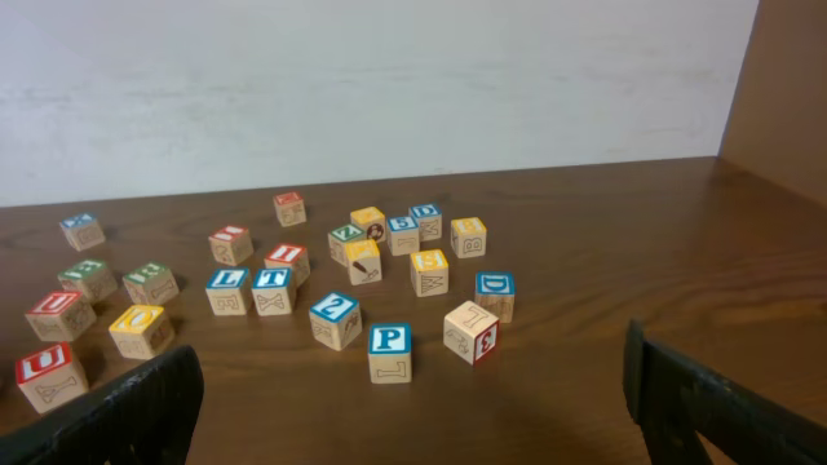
- Which direction would be a mistaken instruction for sliding from the pale wooden cube at (61,317) over to the red-faced cube at (472,323) in this image, right or left?
= left
- To retreat from the pale wooden cube at (61,317), should a gripper at the image's centre head left or right in the picture?
= right
